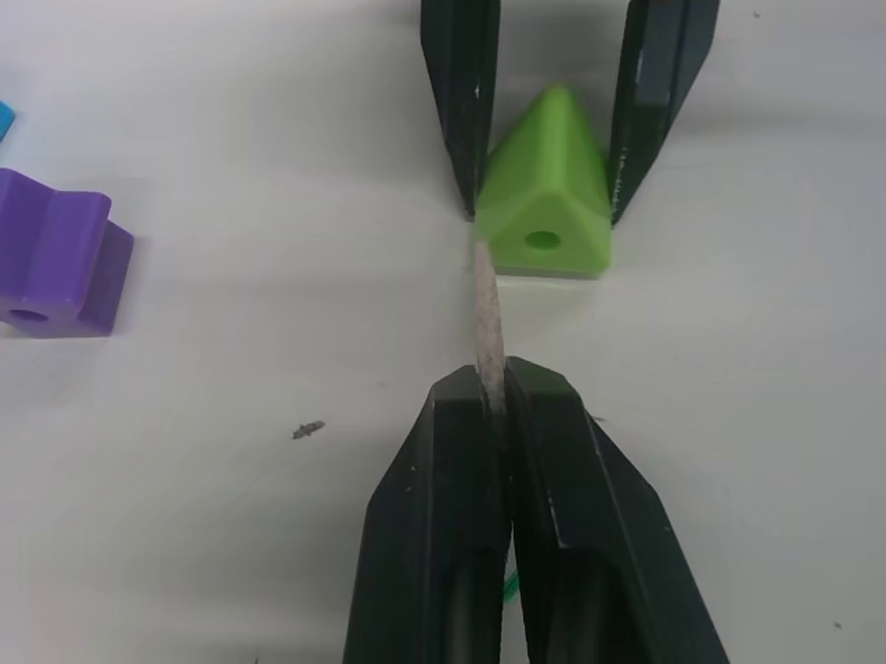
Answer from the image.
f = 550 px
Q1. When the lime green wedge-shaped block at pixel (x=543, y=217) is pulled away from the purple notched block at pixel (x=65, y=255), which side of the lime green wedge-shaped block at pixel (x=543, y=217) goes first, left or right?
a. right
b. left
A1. a

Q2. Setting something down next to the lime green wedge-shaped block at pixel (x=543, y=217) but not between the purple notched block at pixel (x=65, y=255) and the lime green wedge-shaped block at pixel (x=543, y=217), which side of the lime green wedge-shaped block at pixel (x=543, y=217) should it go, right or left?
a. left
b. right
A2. b

